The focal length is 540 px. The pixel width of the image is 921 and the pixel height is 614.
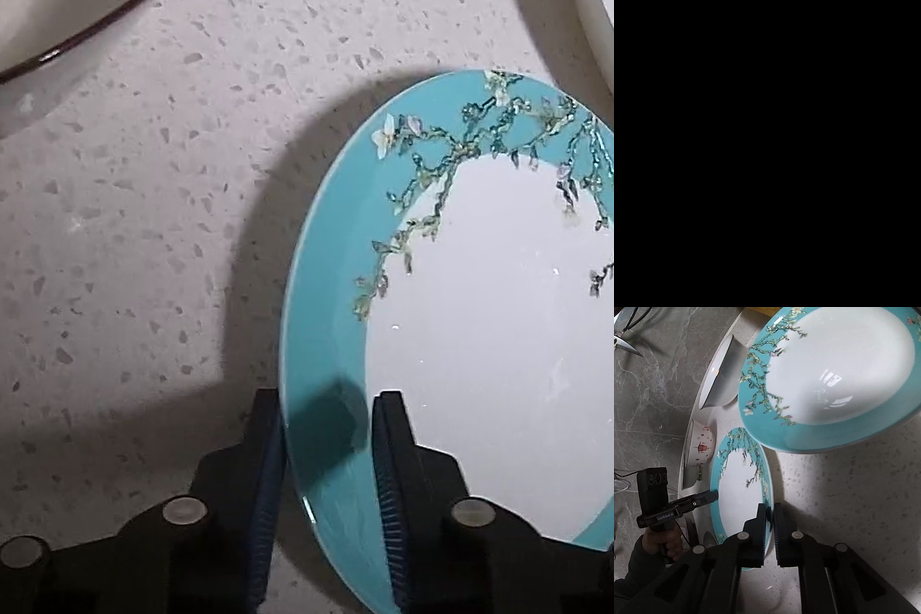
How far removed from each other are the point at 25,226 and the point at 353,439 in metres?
0.093

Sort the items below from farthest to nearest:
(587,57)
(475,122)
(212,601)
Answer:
(587,57), (475,122), (212,601)

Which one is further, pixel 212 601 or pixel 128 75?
pixel 128 75

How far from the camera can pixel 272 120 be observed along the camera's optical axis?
14.0 cm

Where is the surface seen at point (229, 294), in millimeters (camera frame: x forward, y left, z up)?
(132, 19, 3)

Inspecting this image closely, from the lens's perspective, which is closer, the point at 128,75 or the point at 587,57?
the point at 128,75

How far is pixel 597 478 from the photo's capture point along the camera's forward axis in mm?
168

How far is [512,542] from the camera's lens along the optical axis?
6.6cm

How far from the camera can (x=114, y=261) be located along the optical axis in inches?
4.75

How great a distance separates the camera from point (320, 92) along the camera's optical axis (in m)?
0.147

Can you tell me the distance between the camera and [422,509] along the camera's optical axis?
0.261 feet

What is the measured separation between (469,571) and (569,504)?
122 mm

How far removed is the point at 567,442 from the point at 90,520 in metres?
0.148

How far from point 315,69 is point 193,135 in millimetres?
43

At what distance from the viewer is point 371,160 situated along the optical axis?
0.438ft

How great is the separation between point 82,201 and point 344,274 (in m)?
0.066

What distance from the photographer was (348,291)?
0.431 feet

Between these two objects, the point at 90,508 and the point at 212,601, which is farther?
the point at 90,508

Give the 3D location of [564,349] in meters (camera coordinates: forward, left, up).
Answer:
(0.168, -0.087, -0.015)

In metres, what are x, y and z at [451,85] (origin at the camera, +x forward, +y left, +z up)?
(0.145, -0.042, 0.065)

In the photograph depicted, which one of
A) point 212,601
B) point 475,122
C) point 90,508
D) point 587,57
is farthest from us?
point 587,57

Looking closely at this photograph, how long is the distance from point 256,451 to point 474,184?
107 mm

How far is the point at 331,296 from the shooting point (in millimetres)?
127
